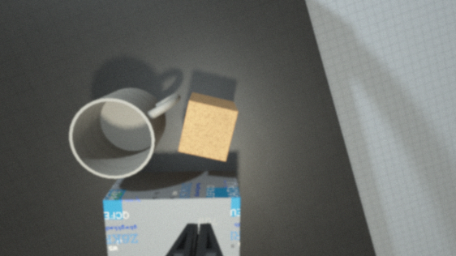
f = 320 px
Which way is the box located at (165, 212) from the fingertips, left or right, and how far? Left by 5.9 cm.
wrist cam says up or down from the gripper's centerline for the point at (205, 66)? Up.
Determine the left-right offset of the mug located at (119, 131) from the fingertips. Left by 13.2 cm.
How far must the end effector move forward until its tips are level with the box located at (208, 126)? About 24.7 cm.
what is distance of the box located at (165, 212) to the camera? About 38.7 cm.
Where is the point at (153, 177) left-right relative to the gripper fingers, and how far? Left by 8.5 cm.
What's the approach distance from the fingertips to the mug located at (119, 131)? About 31.4 cm.
